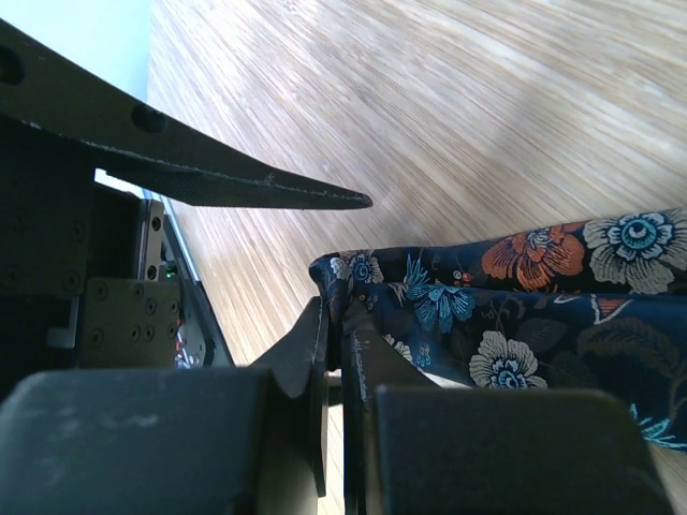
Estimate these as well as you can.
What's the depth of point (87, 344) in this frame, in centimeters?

12.6

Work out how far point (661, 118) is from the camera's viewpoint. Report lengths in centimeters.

8.8

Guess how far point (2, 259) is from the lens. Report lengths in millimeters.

98

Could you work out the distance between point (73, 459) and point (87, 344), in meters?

0.113

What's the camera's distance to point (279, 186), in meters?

0.134

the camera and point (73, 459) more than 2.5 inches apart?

nope

